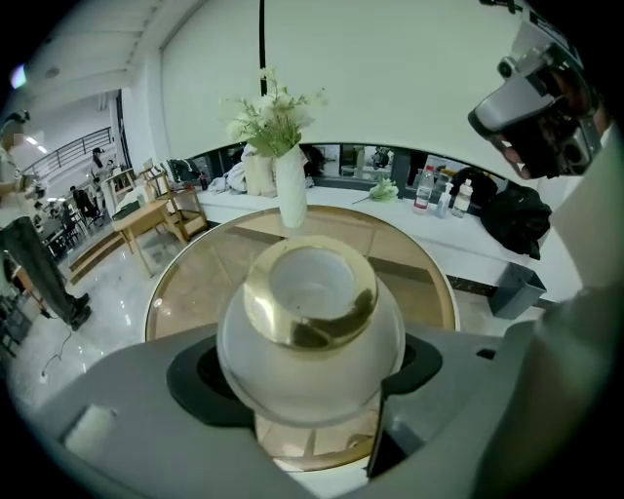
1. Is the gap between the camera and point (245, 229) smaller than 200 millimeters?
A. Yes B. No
B
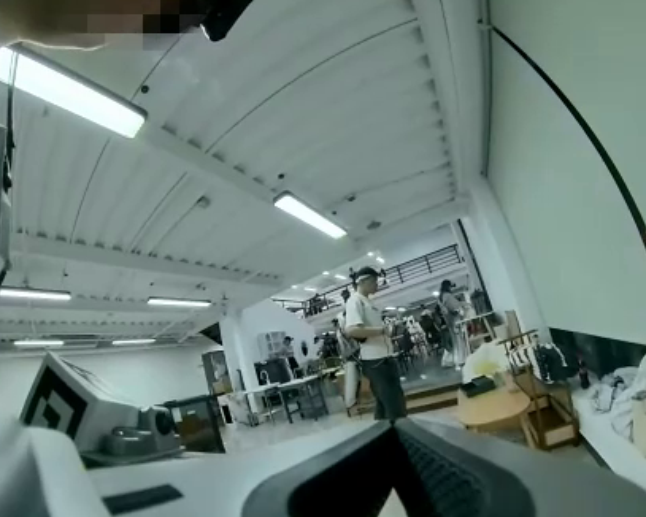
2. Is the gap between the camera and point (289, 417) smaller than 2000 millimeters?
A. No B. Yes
A
